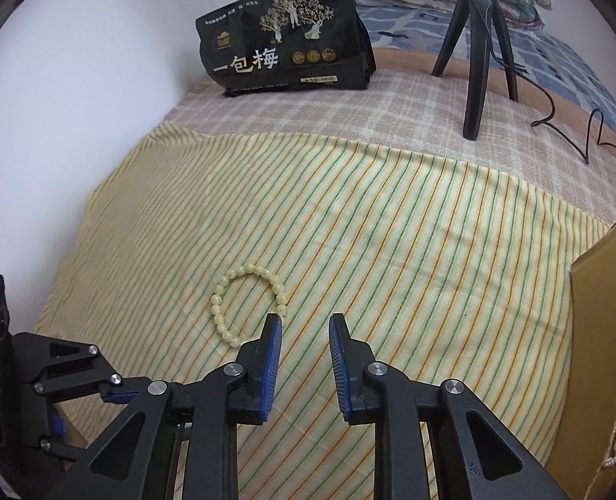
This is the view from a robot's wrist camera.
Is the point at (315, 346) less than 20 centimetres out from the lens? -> yes
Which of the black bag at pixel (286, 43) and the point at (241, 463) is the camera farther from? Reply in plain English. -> The black bag at pixel (286, 43) is more distant.
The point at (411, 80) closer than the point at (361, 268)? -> no
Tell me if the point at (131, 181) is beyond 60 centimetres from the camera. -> no
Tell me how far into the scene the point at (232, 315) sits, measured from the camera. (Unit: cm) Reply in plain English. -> That's 16.5 centimetres.
